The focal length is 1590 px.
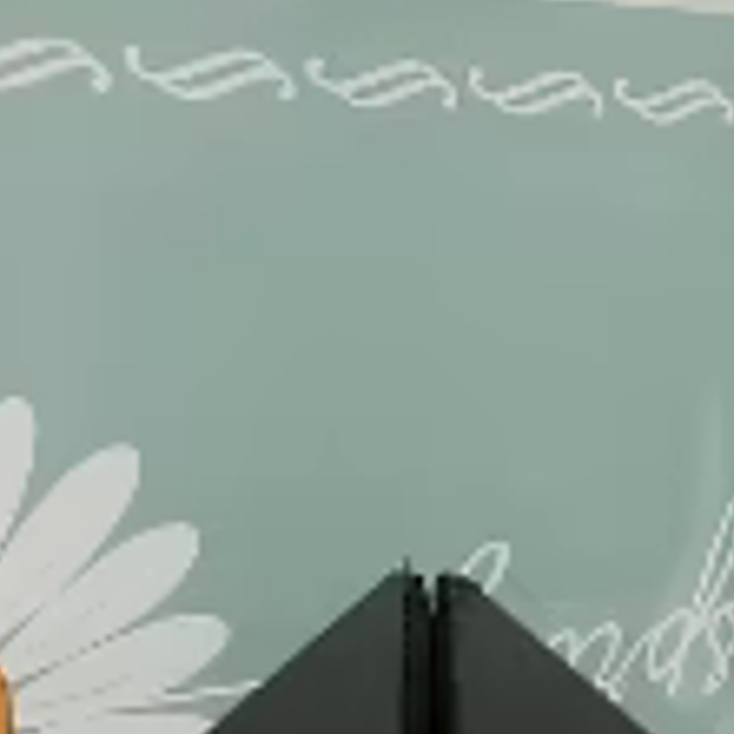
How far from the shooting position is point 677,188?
1.099 ft

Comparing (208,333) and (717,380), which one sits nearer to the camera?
(208,333)

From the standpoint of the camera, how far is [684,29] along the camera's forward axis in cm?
33.0

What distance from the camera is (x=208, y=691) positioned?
29.8 centimetres

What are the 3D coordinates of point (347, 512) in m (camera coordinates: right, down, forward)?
(-0.004, 0.028, 0.307)

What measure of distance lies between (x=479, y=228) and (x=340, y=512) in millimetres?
62

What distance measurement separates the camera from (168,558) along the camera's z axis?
291 millimetres

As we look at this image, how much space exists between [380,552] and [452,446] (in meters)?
0.026

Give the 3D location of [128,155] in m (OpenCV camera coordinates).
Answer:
(-0.041, -0.037, 0.278)

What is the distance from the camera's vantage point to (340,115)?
296mm

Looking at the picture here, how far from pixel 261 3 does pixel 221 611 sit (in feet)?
0.365

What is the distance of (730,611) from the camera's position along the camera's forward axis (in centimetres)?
35.8

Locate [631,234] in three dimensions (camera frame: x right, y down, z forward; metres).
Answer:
(0.055, -0.028, 0.331)

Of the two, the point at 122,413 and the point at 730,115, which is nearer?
the point at 122,413

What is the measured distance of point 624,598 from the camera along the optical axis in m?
0.343

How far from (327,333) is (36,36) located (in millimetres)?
75

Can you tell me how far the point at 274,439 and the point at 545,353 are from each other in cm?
6.2

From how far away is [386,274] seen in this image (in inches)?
12.00

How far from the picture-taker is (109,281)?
0.279 m

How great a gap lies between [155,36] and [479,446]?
0.103 meters
